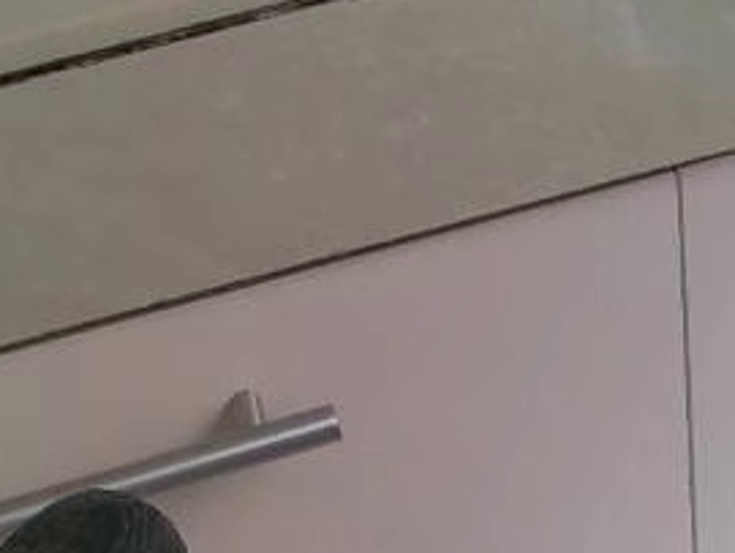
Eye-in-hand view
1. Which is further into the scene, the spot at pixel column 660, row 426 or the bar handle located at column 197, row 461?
the spot at pixel column 660, row 426
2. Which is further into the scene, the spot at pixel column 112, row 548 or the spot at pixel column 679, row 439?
the spot at pixel column 679, row 439
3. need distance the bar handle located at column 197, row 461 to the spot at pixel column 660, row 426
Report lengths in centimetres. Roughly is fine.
16 cm
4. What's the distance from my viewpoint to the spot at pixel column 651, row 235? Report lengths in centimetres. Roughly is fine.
33 cm
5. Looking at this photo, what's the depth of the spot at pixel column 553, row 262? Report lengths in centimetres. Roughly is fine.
33 cm
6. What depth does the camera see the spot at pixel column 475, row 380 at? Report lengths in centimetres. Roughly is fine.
34 cm
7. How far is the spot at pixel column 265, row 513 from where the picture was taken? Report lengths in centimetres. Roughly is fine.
34 cm
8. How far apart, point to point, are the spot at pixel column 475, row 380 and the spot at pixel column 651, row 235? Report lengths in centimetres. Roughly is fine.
7 cm
